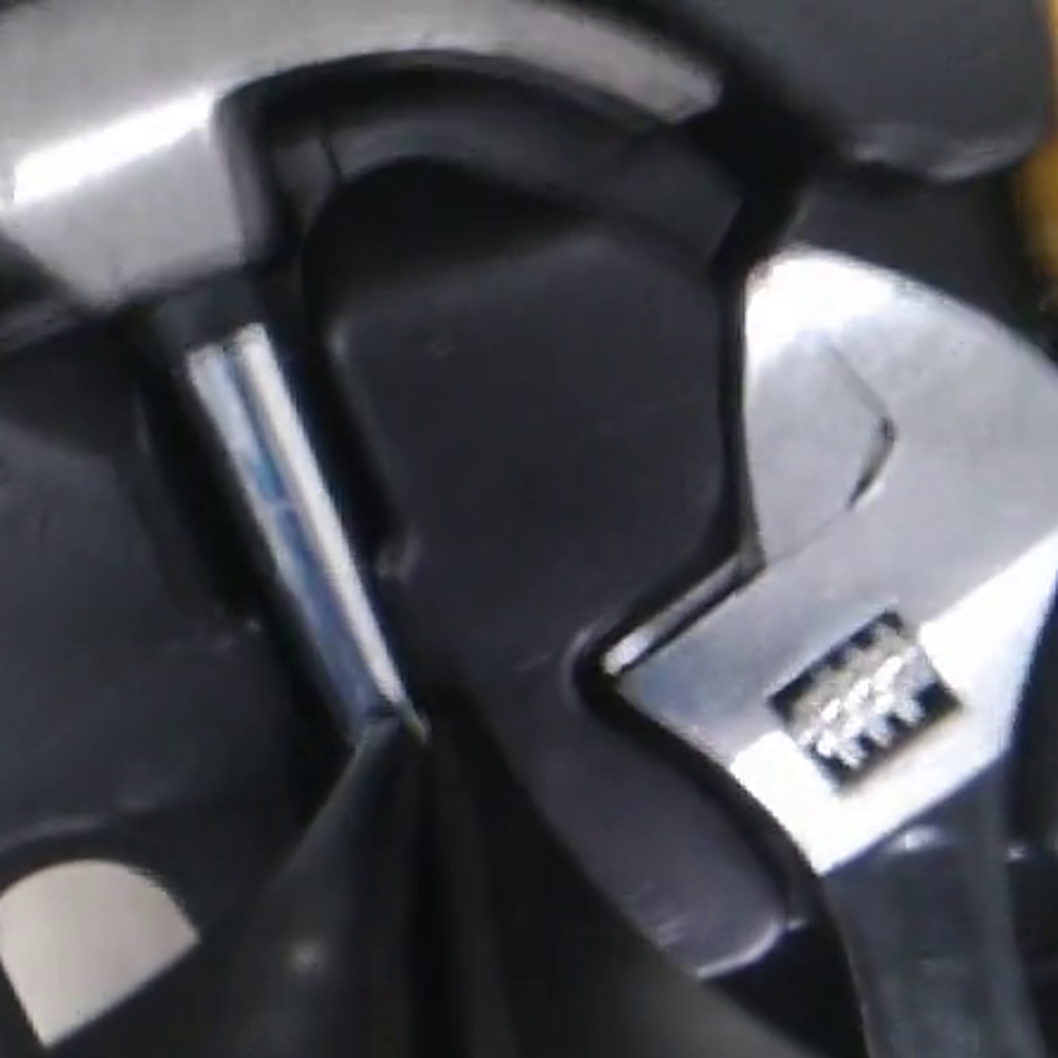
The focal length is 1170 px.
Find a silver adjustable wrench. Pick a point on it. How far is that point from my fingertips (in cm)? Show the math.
Where the fingertips would meet: at (406, 848), depth: about 12.0 cm
Silver adjustable wrench: at (850, 670), depth: about 12.0 cm
Ahead = object depth - fingertip depth = 12.0 - 12.0 = 0.0 cm
Right of the fingertips: about 4.5 cm
Down from the fingertips: about -1.8 cm
Total distance = sqrt(ahead^2 + right^2 + down^2) = sqrt(0.0^2 + 4.5^2 + (-1.8)^2) = 4.8 cm
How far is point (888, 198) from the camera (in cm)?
11.4
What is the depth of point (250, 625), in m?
0.116
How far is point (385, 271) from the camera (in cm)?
11.2
